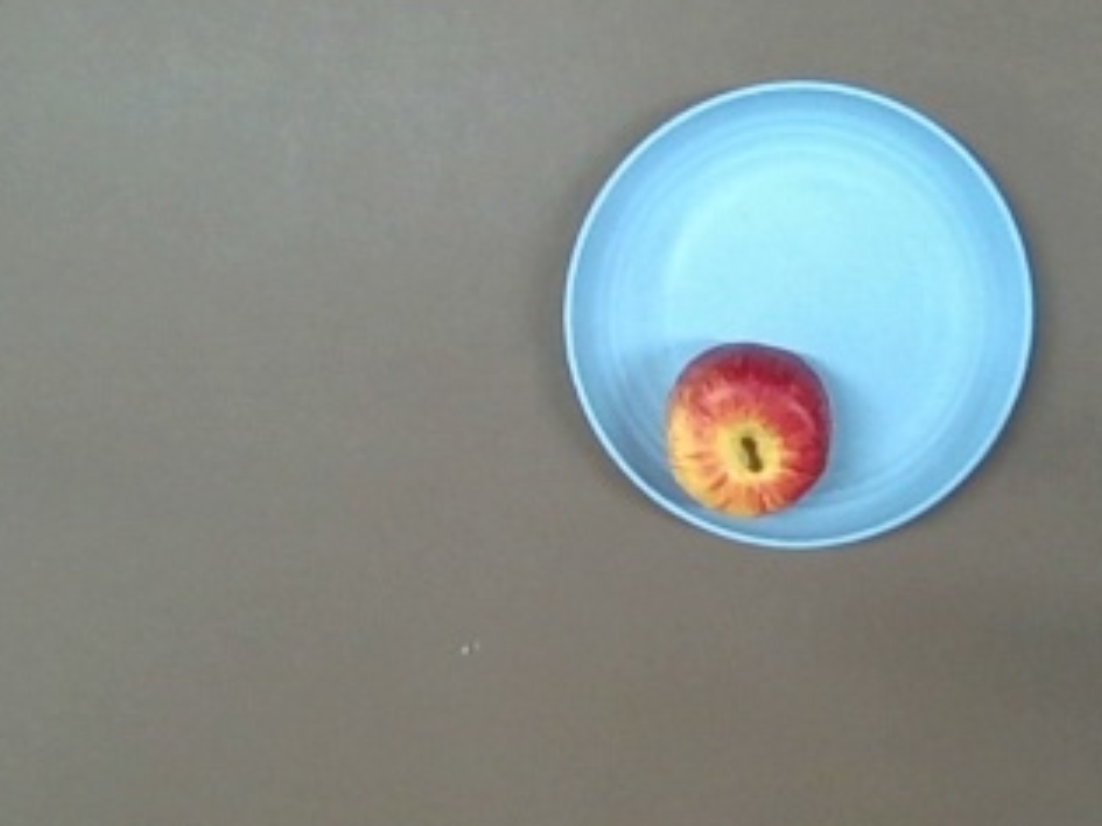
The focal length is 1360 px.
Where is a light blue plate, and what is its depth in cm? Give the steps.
Location: (809, 218)
Edges: (634, 480), (963, 151)
Apparent size = √((963 − 634)² + (480 − 151)²) = 465 px
True size ≈ 19.9 cm
Distance = focal length × true size / apparent size = 1360 × 19.9 / 465 = 58.2 cm
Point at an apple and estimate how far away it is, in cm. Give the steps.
Location: (750, 404)
Edges: (748, 344), (748, 516)
Apparent size = 516 − 344 = 172 px
True size ≈ 7.0 cm
Distance = focal length × true size / apparent size = 1360 × 7.0 / 172 = 55.3 cm
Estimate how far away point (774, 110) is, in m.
0.577
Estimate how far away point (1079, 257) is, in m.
0.593
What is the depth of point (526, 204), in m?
0.606
